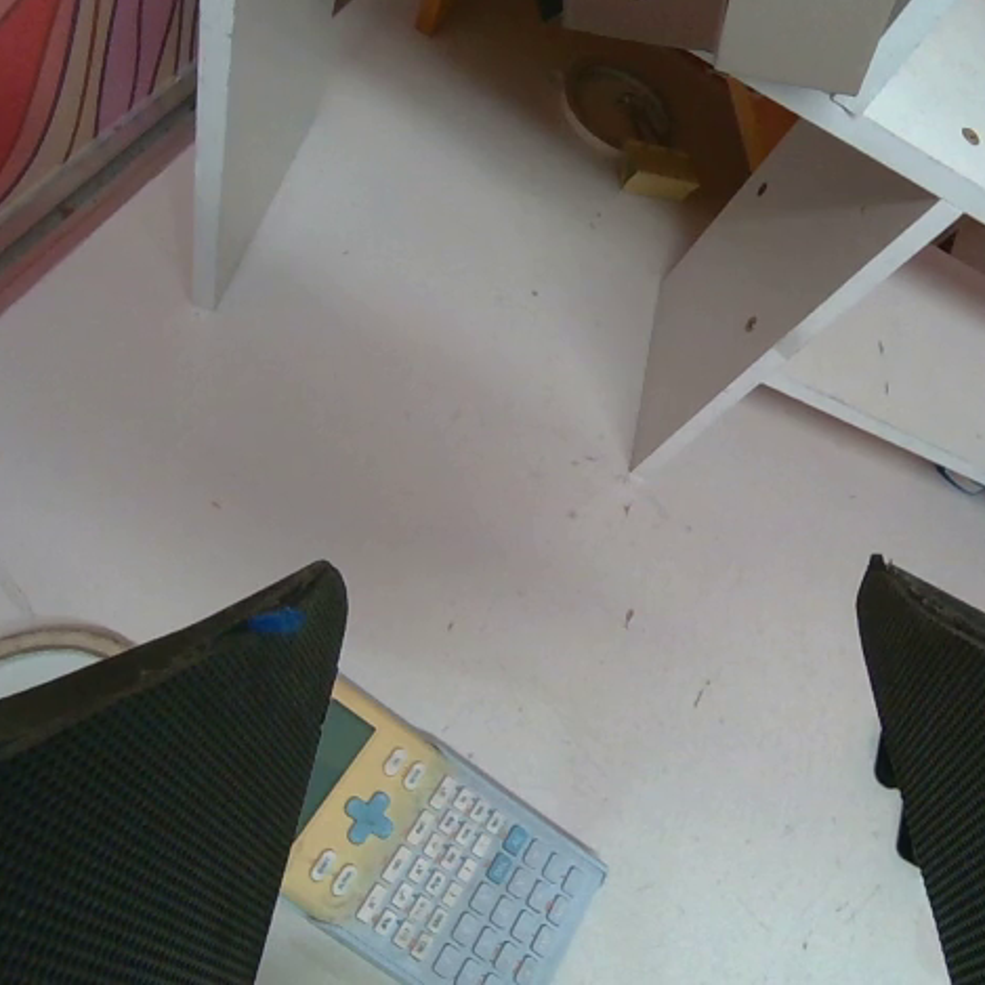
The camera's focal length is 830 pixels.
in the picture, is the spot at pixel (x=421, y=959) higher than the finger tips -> no
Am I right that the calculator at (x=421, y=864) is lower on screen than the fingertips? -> yes
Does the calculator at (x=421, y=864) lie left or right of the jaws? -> left
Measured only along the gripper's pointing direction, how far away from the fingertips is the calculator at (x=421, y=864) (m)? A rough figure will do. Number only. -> 0.01
